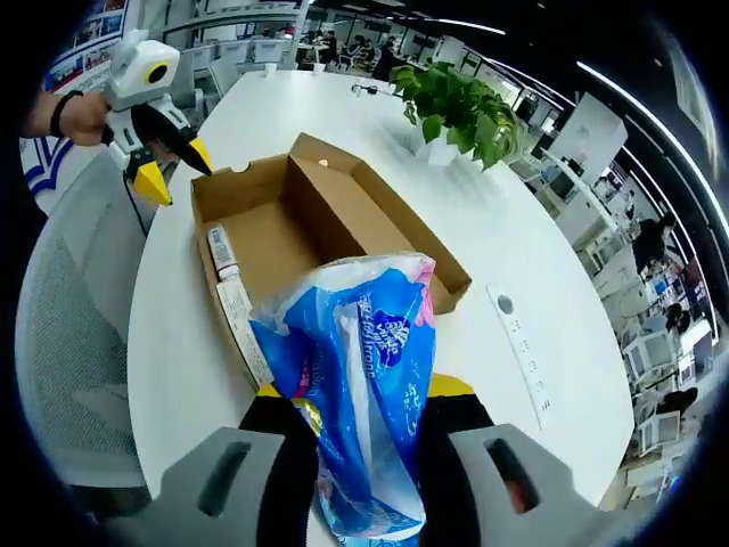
The point at x=196, y=247 sits 29 cm from the camera.
The point at x=292, y=229 lies at a distance from the point at x=488, y=262 of about 36 cm.
Along the camera's viewing axis, the point at x=558, y=307 is 42 cm out.
In terms of distance to the camera, between the point at x=488, y=262 and the point at x=489, y=341 the larger belongs to the point at x=488, y=262.
Of the point at x=347, y=307 and the point at x=449, y=329, the camera is closer to the point at x=347, y=307.
The z-distance from the camera to the point at x=292, y=229 is 34 cm.
A string stretched from the point at x=489, y=341 to the point at x=449, y=329 would measure 8 cm.
